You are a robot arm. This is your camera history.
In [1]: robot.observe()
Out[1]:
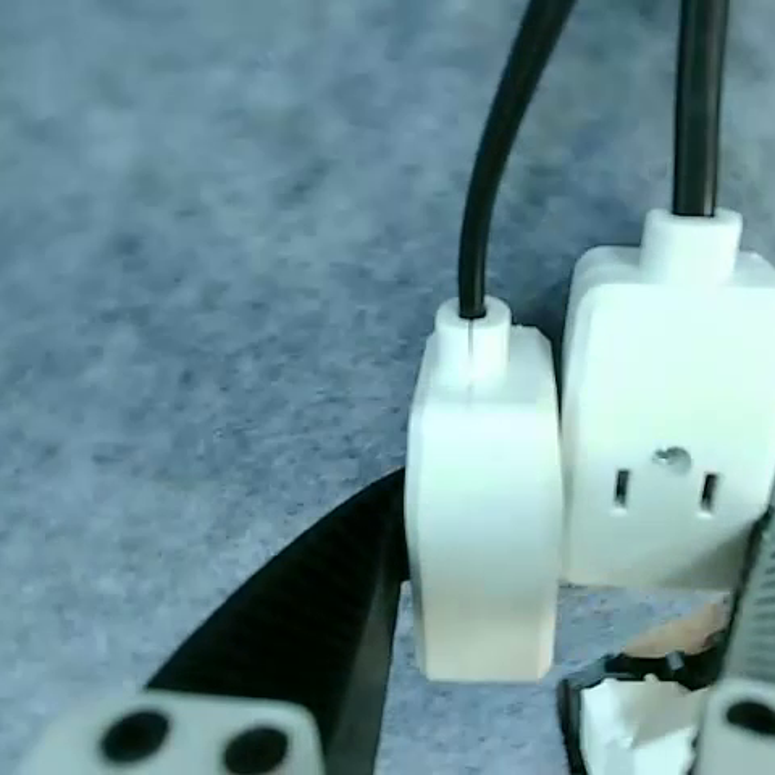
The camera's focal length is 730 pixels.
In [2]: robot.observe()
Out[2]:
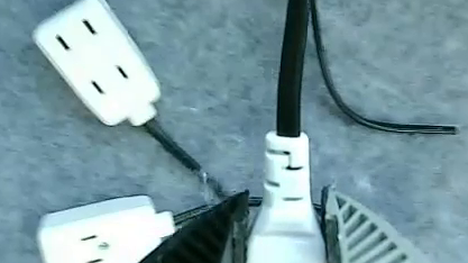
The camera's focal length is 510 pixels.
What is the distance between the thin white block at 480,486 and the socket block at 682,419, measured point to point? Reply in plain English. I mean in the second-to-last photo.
Best guess: 2.9 cm.
